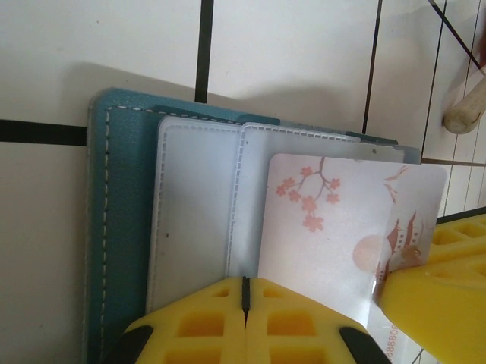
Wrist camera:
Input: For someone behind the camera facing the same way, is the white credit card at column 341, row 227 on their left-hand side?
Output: no
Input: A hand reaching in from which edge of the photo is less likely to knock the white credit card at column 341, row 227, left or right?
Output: left
